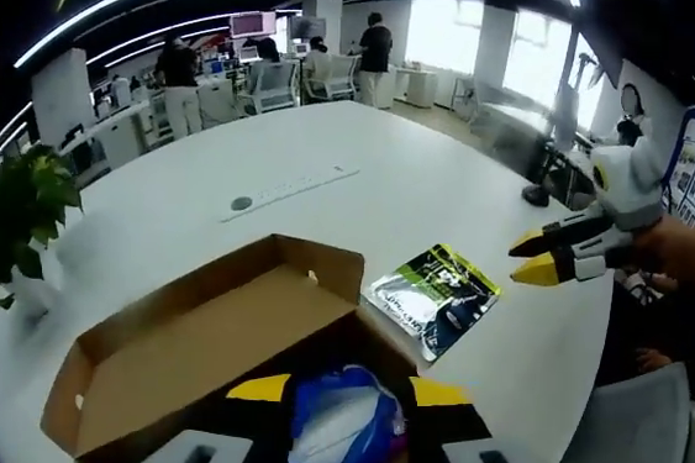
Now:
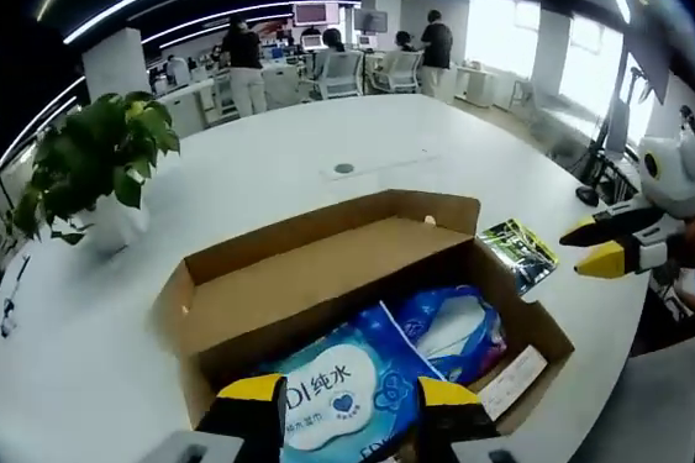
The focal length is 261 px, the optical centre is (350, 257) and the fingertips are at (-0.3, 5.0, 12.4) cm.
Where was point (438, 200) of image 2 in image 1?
[319, 252]
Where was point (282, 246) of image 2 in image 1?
[172, 311]
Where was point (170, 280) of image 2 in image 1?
[64, 367]
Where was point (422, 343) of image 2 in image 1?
[300, 443]
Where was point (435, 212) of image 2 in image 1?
[316, 268]
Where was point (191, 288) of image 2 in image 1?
[88, 370]
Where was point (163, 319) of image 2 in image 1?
[53, 417]
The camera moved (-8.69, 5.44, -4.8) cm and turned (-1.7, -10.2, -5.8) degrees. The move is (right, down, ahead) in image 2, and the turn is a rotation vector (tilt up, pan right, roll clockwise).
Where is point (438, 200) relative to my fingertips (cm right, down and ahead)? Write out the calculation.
Match in image 1: (319, 252)
Lens distortion: too large to triangulate
Depth by eye ≈ 28.8 cm
Right of the camera ≈ 10.3 cm
Down from the camera ≈ -6.7 cm
Offset = (right, down, depth) - fingertips = (10.3, -6.7, 28.8) - (-0.3, 5.0, 12.4) = (10.6, -11.7, 16.4) cm
Would the fingertips close on that exact spot? no
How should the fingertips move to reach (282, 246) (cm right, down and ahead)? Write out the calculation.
Match in image 1: (172, 311)
Lens distortion: too large to triangulate
Depth by eye ≈ 31.8 cm
Right of the camera ≈ -8.6 cm
Down from the camera ≈ -1.4 cm
Offset = (right, down, depth) - fingertips = (-8.6, -1.4, 31.8) - (-0.3, 5.0, 12.4) = (-8.3, -6.4, 19.4) cm
Would the fingertips close on that exact spot? no
